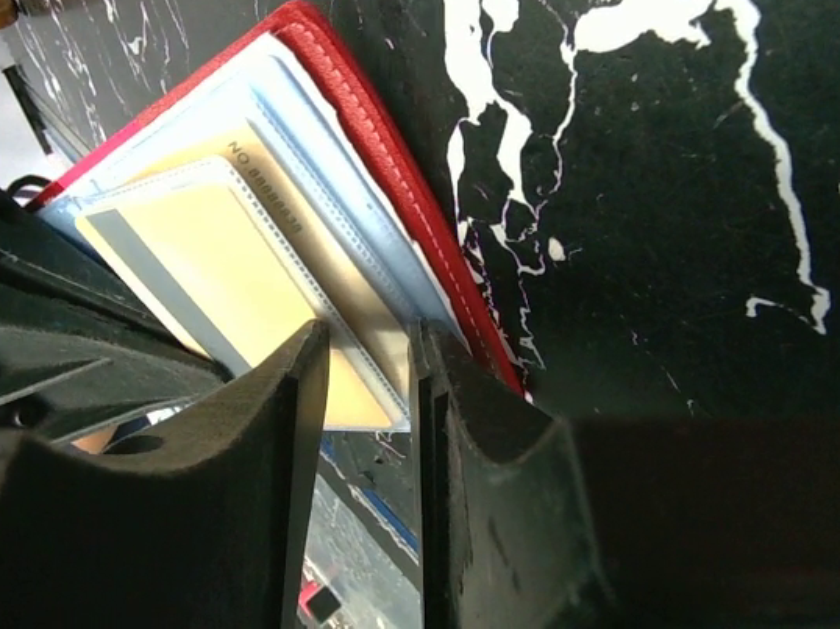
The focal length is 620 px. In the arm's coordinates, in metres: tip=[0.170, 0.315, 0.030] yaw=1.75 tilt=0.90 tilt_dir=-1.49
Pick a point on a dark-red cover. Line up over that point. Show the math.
Dark-red cover: pixel (295, 24)
Where the gripper would land: (369, 329)
Error right in the image ≈ -0.028 m
Error up in the image ≈ 0.064 m
Image right, in the arm's axes = (cos(yaw), sin(yaw)) = (cos(1.75), sin(1.75)) = (-0.178, 0.984)
Image up, in the arm's axes = (-sin(yaw), cos(yaw)) = (-0.984, -0.178)
Move = error right × image right + error up × image up = -0.028 × (-0.178, 0.984) + 0.064 × (-0.984, -0.178) = (-0.058, -0.039) m
New position = tip + move = (0.170, 0.315) + (-0.058, -0.039) = (0.112, 0.276) m
Distance to move = √((-0.058)² + (-0.039)²) = 0.070 m
Lined up to begin with (within 0.02 m)? 0.070 ≥ 0.02, so no
